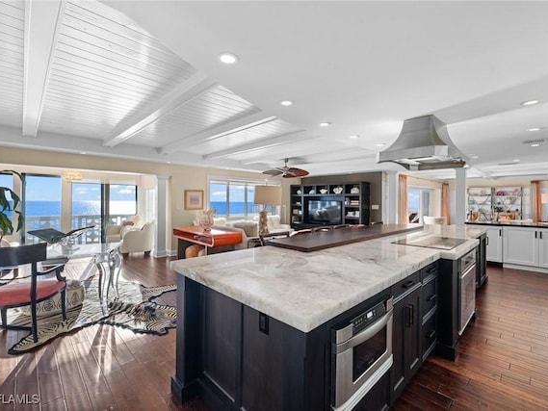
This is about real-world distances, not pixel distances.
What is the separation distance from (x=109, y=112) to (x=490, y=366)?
15.4ft

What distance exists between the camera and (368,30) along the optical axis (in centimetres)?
136

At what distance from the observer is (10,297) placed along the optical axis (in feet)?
8.00

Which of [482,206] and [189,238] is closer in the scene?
[189,238]

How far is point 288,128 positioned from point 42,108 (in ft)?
10.1

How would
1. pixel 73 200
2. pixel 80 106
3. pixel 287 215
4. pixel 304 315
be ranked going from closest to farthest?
pixel 304 315
pixel 80 106
pixel 73 200
pixel 287 215

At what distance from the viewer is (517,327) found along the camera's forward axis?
8.73ft

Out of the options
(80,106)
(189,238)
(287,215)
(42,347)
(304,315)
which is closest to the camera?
(304,315)

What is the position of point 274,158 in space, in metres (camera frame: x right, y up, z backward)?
(0.03, 1.20, -6.63)

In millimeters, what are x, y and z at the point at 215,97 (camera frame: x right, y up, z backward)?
(-632, 1169, -2859)

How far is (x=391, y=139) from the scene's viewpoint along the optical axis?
352cm

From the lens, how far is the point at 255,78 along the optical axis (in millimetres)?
1921

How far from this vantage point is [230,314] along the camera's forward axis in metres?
1.49

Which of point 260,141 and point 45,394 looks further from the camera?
point 260,141

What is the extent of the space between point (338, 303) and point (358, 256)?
1000 millimetres

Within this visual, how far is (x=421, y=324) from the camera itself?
1.90m

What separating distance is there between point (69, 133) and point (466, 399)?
19.4 ft

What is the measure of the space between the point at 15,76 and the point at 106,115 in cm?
107

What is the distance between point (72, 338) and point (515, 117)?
4887 mm

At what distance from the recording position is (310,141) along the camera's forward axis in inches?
184

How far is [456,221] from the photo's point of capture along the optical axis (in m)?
5.37

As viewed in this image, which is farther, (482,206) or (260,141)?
(482,206)

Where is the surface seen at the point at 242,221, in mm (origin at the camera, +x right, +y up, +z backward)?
(-868, -452, -7274)
